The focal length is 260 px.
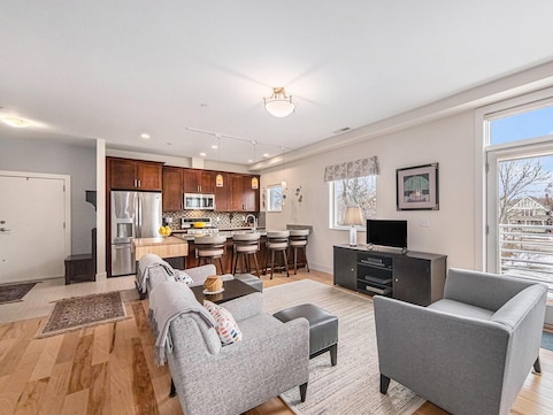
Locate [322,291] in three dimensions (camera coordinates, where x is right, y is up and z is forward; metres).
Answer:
(0.80, -1.41, 4.21)

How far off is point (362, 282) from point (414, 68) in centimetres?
302

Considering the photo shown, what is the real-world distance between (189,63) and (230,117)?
1.47 m

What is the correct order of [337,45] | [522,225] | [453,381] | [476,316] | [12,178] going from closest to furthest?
[453,381]
[476,316]
[337,45]
[522,225]
[12,178]

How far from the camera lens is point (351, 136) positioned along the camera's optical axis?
4.66 m

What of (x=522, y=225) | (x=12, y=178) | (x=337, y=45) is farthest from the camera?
(x=12, y=178)

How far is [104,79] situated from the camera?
3.09m

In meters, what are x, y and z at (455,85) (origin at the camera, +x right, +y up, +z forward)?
(2.12, 1.43, 2.86)

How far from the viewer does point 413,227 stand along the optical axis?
3.90m

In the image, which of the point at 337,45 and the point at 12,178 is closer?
the point at 337,45

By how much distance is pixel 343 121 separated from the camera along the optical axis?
13.6 ft

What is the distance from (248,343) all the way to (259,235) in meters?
3.50

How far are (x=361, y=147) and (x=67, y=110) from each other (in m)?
4.65

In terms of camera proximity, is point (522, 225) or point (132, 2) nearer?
point (132, 2)

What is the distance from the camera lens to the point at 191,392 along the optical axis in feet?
4.50

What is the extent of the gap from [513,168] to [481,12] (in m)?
1.98

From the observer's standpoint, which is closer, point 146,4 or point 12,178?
point 146,4

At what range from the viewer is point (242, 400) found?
1508mm

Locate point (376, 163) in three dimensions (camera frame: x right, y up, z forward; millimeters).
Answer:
(1829, 776, 4484)

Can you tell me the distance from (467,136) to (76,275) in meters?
6.98

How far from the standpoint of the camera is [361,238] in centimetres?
479

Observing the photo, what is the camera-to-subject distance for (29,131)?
16.8 ft

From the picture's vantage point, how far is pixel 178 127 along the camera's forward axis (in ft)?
15.3
